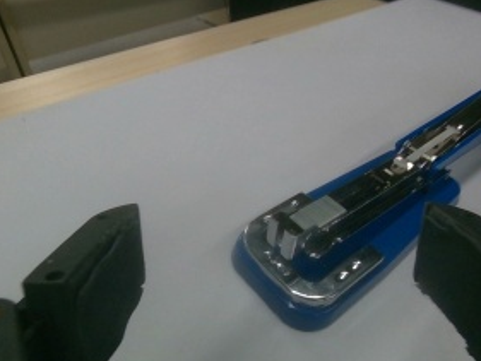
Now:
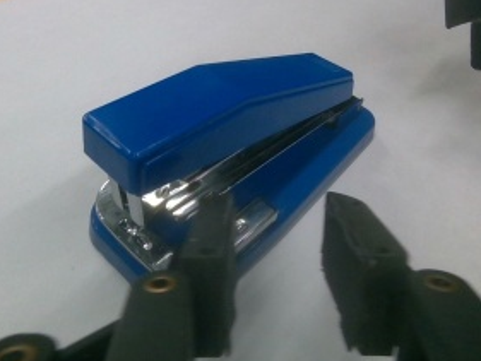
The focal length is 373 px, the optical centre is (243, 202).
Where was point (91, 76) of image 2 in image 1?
[221, 136]
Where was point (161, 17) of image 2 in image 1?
[273, 90]
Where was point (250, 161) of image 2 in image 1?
[363, 216]
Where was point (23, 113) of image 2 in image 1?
[173, 163]
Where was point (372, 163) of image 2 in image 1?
hidden
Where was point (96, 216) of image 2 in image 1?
[242, 247]
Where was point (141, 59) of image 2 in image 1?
[259, 124]
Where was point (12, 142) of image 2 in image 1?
[168, 185]
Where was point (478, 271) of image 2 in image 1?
out of view
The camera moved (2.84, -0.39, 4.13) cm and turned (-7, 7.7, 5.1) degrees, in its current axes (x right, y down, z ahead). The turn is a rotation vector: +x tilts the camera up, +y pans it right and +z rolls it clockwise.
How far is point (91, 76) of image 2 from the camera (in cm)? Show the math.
In image 1: (221, 136)
Lens distortion: small
Without the rotation = (221, 136) rotated by (7, -7.7, -5.1) degrees = (160, 91)
Shift in x = 160 - 91 = 69 px
Pixels from centre = 160 - 243 = -83 px
Depth = (focal length * move right - pixels from centre * move ahead) / shift = (373 * 2.84 - (-83) * 4.13) / 69 = (1059.32 - (-342.79)) / 69 = 1402.11 / 69 = 20.3 cm
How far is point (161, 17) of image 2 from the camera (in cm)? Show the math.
In image 1: (273, 90)
Lens distortion: small
Without the rotation = (273, 90) rotated by (7, -7.7, -5.1) degrees = (210, 38)
Shift in x = 210 - 161 = 49 px
Pixels from centre = 210 - 243 = -33 px
Depth = (focal length * move right - pixels from centre * move ahead) / shift = (373 * 2.84 - (-33) * 4.13) / 49 = (1059.32 - (-136.29)) / 49 = 1195.61 / 49 = 24.4 cm
